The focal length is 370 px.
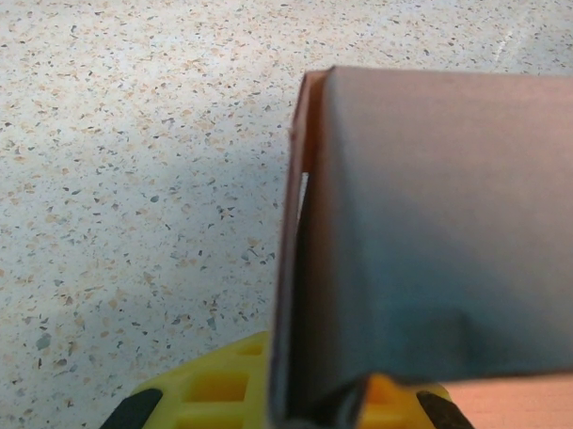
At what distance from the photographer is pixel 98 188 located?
0.150 m

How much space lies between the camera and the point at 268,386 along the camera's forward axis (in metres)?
0.065

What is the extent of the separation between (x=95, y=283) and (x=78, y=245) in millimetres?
18

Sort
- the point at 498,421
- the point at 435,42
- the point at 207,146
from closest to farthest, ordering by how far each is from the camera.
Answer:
the point at 498,421 < the point at 207,146 < the point at 435,42

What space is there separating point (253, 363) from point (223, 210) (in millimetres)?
86

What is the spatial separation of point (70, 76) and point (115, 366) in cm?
14.5

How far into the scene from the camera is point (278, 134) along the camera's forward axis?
174mm

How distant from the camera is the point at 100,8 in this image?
0.695ft

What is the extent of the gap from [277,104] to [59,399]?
0.149m

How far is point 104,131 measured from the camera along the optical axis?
165 millimetres

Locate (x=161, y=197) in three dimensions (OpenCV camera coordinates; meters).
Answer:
(-0.052, -0.007, 0.150)

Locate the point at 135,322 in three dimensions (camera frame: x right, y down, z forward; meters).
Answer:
(-0.051, 0.037, 0.124)

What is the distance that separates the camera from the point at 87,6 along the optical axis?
21.2 centimetres

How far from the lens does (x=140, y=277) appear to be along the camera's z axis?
0.434ft

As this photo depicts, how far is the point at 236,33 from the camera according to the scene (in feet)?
0.692

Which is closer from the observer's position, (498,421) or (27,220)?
(498,421)

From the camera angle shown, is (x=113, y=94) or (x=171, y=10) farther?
(x=171, y=10)
